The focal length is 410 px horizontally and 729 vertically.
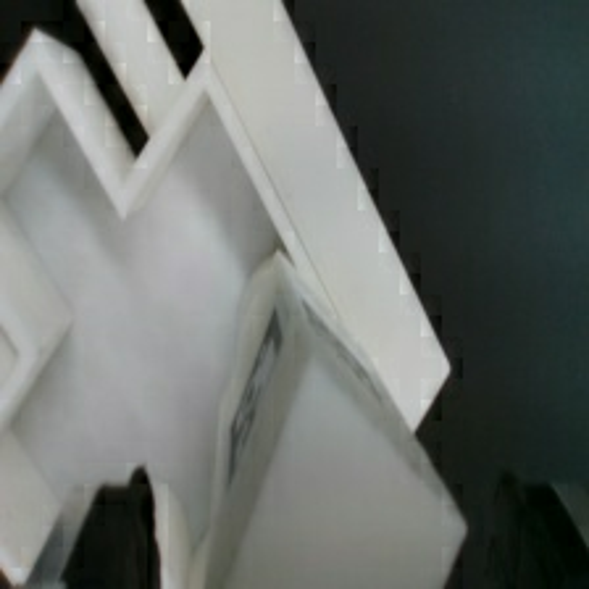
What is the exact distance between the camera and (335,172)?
4.85 inches

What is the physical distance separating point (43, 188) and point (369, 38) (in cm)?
11.4

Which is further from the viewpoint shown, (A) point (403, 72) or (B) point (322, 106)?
(A) point (403, 72)

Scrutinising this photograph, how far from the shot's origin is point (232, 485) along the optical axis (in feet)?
0.263

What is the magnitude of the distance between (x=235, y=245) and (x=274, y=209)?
2.9 cm

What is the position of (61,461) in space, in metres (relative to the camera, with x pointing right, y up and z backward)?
(-0.083, -0.034, -0.147)

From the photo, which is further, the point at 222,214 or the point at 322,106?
the point at 222,214

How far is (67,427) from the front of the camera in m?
0.146

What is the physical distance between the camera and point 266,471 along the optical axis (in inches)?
2.46

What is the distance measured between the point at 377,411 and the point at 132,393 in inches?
4.12

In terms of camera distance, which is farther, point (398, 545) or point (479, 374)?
point (479, 374)

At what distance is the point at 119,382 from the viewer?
0.482 ft

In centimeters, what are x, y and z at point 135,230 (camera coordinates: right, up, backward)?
(-5.6, 1.2, -14.2)

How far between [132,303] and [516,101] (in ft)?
0.482

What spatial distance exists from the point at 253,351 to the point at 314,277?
0.091 ft

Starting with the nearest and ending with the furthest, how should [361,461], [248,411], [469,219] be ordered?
[361,461], [248,411], [469,219]

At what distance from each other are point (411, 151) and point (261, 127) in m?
0.063

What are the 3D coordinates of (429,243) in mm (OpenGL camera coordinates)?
(50, 10, -159)

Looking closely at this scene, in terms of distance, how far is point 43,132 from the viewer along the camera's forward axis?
0.136 metres

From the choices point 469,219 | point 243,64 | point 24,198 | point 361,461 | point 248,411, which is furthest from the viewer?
point 469,219

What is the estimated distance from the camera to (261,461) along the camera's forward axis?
6.7 centimetres

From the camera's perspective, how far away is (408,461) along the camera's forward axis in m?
0.066

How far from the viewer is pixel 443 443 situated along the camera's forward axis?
16.9 centimetres
